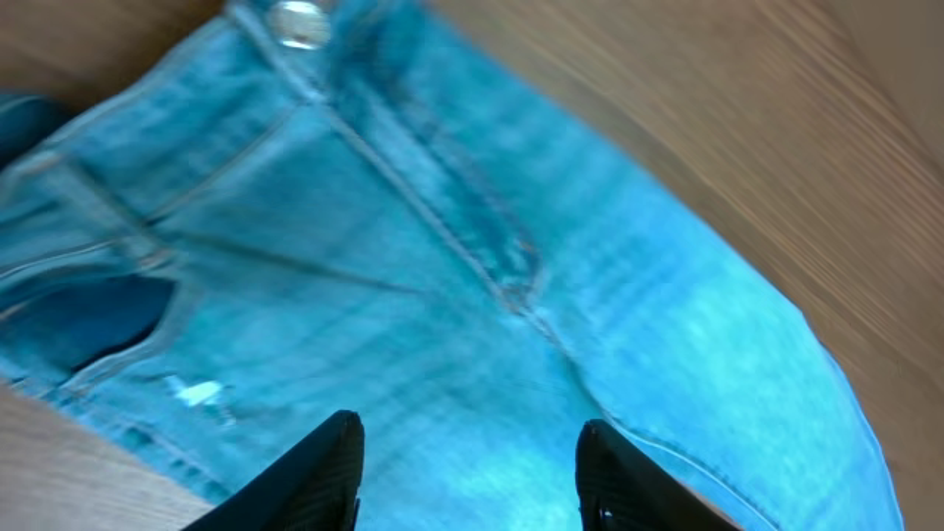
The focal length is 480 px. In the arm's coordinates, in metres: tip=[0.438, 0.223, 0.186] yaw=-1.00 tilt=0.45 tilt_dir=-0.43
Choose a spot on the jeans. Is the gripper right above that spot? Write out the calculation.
Jeans: pixel (332, 229)
Where the gripper would land: (345, 261)
Gap right in the image: about -0.006 m
Gap up in the image: about 0.018 m
Image right, in the arm's axes = (cos(yaw), sin(yaw)) = (cos(-1.00), sin(-1.00)) = (0.540, -0.841)
Image up, in the arm's axes = (-sin(yaw), cos(yaw)) = (0.841, 0.540)
Move = gap right * image right + gap up * image up = -0.006 * (0.540, -0.841) + 0.018 * (0.841, 0.540) = (0.012, 0.015) m
Goal = tip + move = (0.438, 0.223) + (0.012, 0.015) = (0.450, 0.238) m
Distance to move = sqrt(0.012^2 + 0.015^2) = 0.019 m
Lined up (within 0.02 m)? 0.019 < 0.02, so yes
